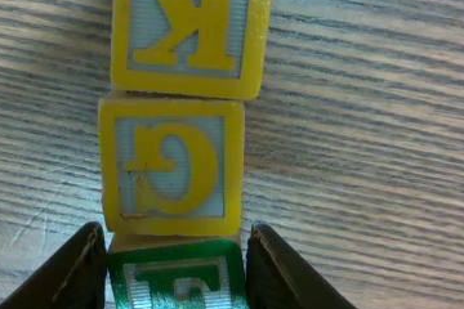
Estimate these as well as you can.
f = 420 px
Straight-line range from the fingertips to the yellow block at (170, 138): 0.028 m.
